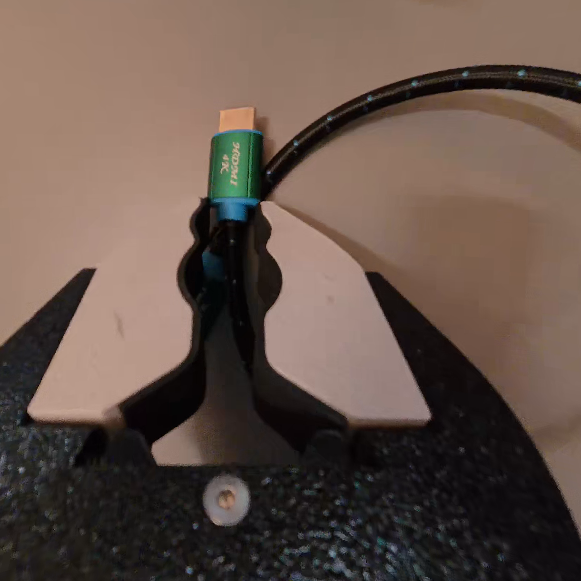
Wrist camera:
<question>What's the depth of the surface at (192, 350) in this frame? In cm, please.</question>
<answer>It's roughly 7.4 centimeters from the lens.</answer>
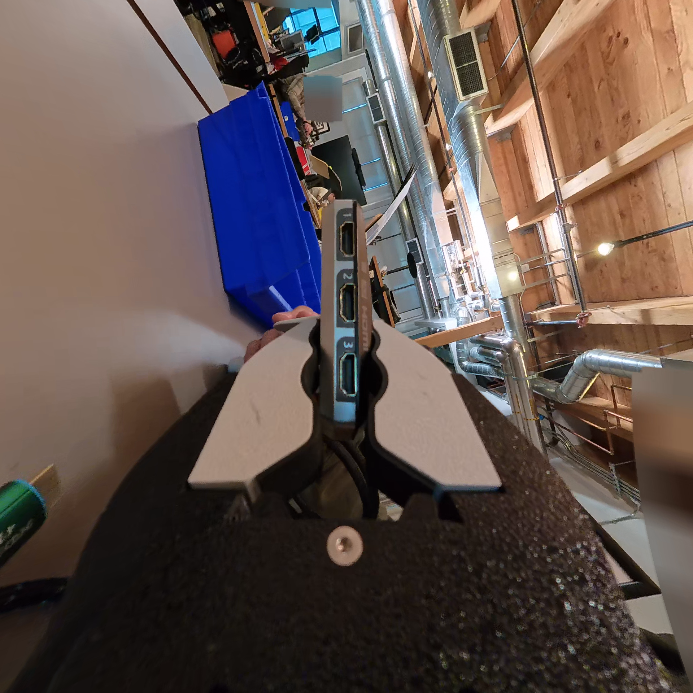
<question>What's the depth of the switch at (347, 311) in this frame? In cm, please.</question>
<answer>It's roughly 10.9 centimeters from the lens.</answer>
